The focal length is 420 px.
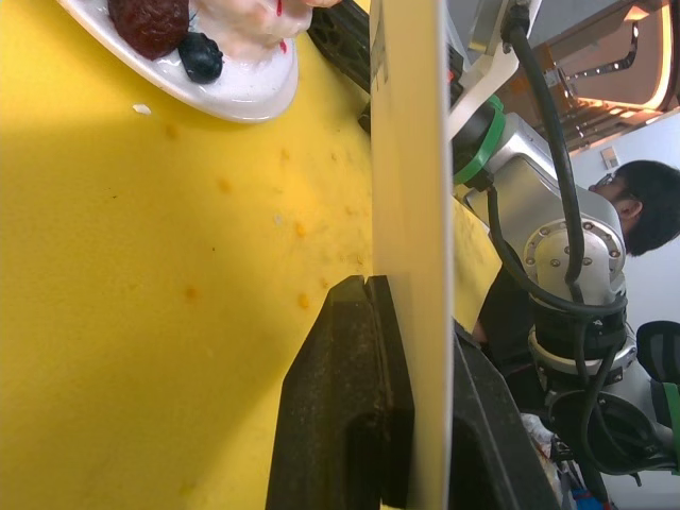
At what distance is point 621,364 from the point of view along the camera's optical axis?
0.862 ft

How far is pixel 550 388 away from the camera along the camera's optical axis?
0.288 meters

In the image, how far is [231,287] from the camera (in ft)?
0.437

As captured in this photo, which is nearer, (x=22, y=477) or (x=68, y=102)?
(x=22, y=477)

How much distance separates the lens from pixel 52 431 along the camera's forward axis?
0.084 metres

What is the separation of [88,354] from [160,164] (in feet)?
0.197

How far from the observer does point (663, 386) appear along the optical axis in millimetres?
282

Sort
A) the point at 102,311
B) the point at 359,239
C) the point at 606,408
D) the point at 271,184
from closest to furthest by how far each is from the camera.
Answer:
the point at 102,311, the point at 271,184, the point at 359,239, the point at 606,408

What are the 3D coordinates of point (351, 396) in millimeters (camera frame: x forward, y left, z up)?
(59, -2, -21)

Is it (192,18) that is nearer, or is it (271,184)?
(192,18)

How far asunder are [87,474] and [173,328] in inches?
1.47

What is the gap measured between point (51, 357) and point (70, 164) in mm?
47

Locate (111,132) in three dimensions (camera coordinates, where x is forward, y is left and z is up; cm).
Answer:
(11.7, 6.4, 3.3)

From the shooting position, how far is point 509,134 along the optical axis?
0.785 feet

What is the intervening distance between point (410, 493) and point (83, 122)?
116 mm

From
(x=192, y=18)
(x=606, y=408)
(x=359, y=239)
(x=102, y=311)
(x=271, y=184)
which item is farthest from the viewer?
(x=606, y=408)

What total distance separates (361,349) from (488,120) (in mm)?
206

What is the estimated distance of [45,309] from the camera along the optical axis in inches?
3.53

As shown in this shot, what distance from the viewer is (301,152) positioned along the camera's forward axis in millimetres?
196

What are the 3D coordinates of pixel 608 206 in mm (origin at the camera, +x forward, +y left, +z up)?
(236, -152, 24)

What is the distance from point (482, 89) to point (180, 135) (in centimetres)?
15.6

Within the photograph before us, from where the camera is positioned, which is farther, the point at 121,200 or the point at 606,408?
the point at 606,408

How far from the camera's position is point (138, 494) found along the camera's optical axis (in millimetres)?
93
